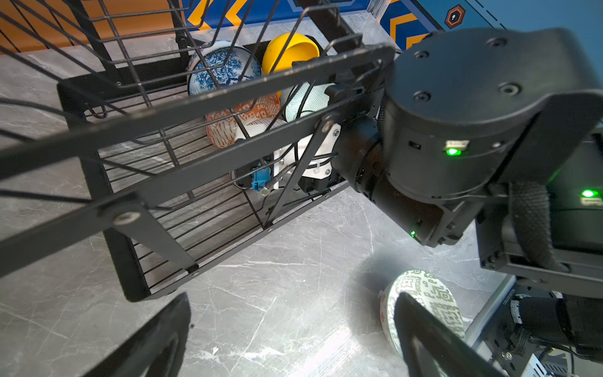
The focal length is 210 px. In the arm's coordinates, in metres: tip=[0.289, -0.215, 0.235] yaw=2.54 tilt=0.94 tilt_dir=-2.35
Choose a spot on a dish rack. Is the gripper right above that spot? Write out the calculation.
Dish rack: at (162, 189)
Where the gripper would land: (251, 298)
Offset right in the picture ≈ -0.060 m
Offset up in the picture ≈ 0.044 m
Picture right, in the arm's axes = (cos(yaw), sin(yaw)) = (cos(2.54), sin(2.54)) = (-0.824, 0.566)
Picture up, in the arm's axes = (-sin(yaw), cos(yaw)) = (-0.566, -0.824)
Move = offset right · picture right + offset up · picture up = -0.060 · (-0.824, 0.566) + 0.044 · (-0.566, -0.824) = (0.025, -0.070) m
Goal = tip + move = (0.289, -0.215) + (0.025, -0.070) = (0.314, -0.285) m
Distance to move = √(0.025² + (-0.070)²) = 0.074 m
Lined up (within 0.02 m)? 0.074 ≥ 0.02, so no
